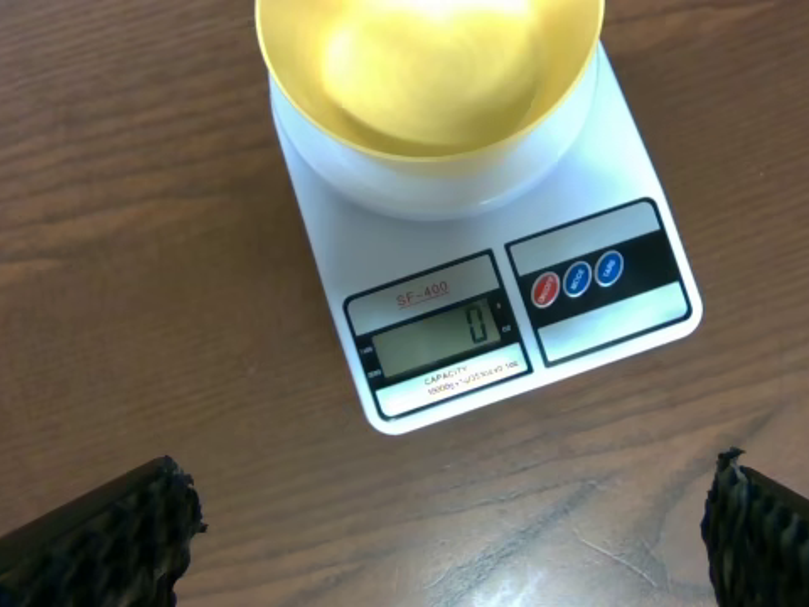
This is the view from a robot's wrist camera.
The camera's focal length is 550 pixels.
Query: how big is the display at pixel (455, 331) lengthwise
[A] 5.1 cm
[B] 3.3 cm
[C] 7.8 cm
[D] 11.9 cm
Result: A
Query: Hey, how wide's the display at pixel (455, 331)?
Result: 1.9 cm
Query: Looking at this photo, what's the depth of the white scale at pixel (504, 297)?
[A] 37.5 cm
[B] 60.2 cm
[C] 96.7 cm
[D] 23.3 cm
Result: D
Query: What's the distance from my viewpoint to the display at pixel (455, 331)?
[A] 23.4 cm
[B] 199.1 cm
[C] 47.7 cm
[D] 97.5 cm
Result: A
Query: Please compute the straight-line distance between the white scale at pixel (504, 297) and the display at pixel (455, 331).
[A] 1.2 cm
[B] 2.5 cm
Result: B
